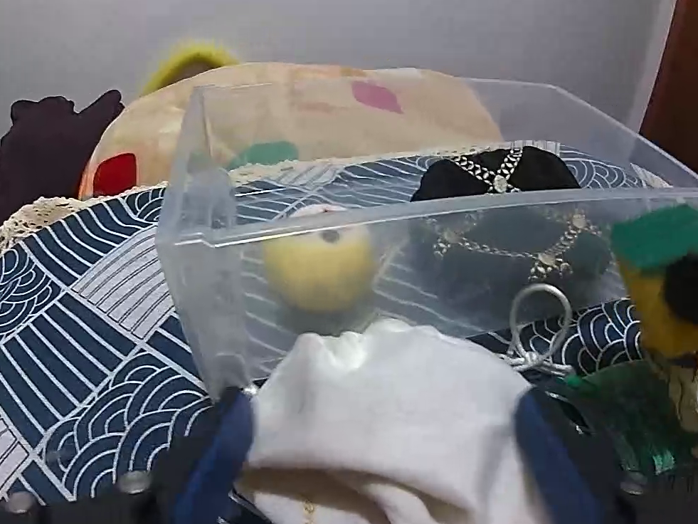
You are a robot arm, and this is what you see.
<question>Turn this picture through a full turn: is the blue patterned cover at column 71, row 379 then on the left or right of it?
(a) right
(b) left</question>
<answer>b</answer>
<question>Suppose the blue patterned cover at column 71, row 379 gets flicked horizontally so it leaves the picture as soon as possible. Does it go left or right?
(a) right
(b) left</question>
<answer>b</answer>
